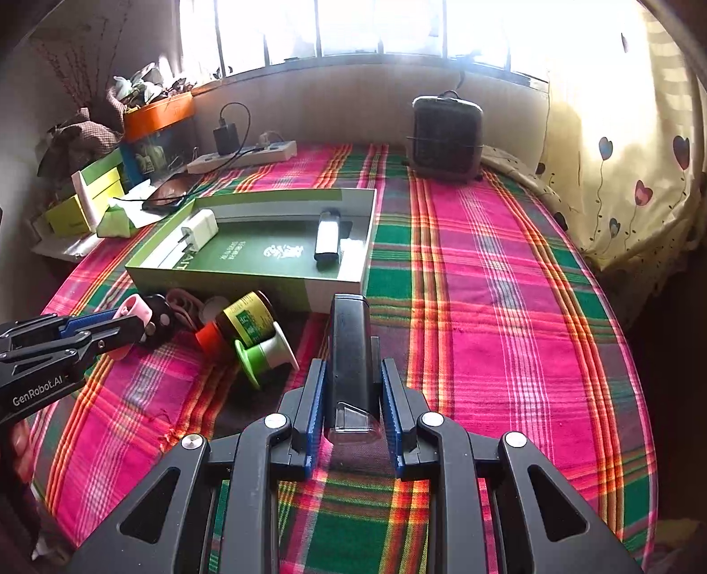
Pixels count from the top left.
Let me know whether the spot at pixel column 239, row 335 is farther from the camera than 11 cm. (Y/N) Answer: Y
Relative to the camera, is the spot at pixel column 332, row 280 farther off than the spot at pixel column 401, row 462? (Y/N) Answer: Y
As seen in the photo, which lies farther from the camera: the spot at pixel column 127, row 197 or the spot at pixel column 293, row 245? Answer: the spot at pixel column 127, row 197
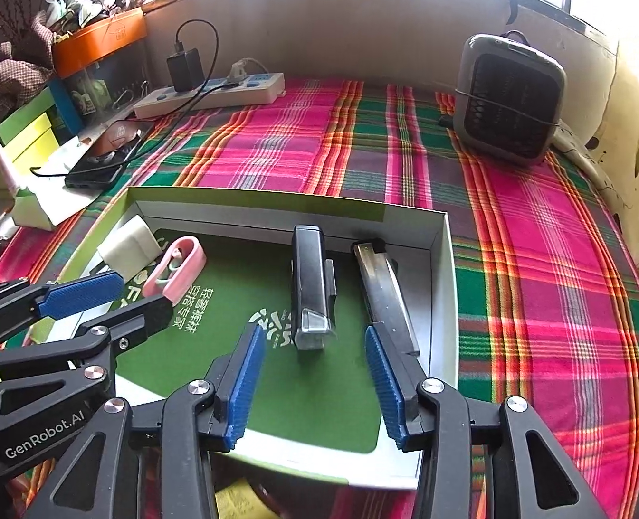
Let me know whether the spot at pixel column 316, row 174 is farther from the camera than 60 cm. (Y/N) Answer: N
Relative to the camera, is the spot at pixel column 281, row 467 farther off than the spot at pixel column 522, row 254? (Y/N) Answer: N
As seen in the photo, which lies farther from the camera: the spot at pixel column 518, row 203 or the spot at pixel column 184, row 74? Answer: the spot at pixel column 184, row 74
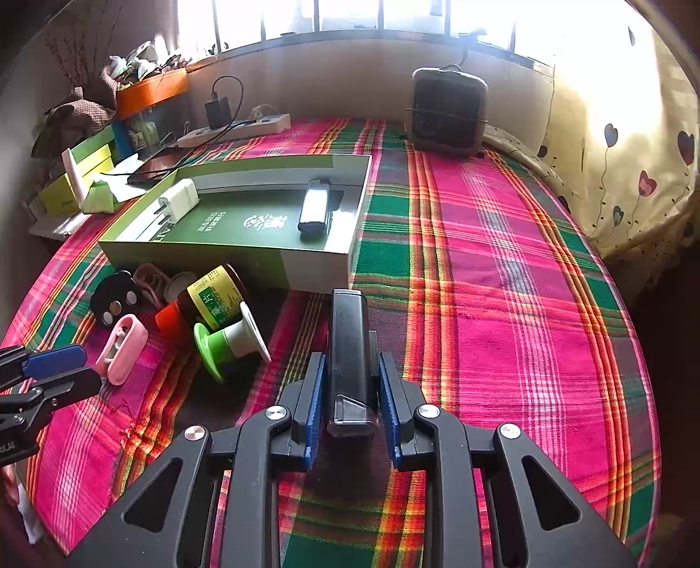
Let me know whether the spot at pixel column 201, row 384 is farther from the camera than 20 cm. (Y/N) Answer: N
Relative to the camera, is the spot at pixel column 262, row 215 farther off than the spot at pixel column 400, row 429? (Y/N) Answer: Y
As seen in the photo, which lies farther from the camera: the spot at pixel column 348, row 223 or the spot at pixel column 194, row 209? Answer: the spot at pixel column 194, row 209
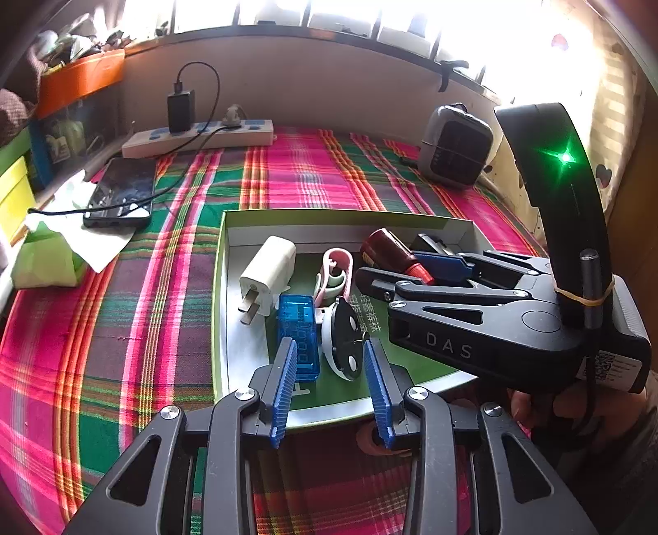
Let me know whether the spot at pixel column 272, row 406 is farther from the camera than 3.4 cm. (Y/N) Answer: Y
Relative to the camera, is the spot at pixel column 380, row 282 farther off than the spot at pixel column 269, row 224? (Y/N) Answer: N
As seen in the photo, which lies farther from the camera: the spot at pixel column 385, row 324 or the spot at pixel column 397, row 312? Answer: the spot at pixel column 385, row 324
